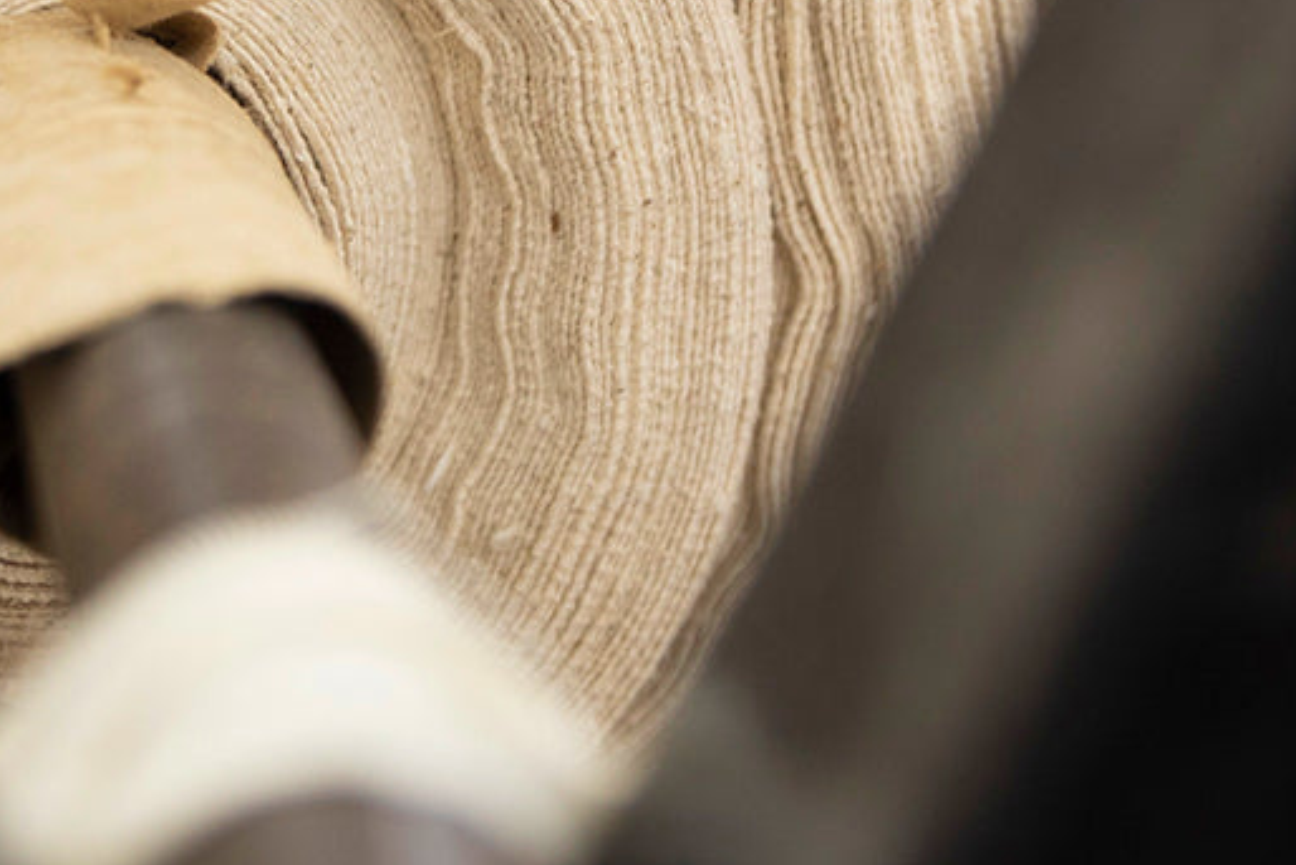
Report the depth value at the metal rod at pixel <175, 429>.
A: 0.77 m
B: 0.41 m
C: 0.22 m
B
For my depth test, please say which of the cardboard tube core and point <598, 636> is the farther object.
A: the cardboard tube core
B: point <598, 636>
B
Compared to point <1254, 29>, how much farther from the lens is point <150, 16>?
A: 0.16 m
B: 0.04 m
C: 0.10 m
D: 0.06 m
A
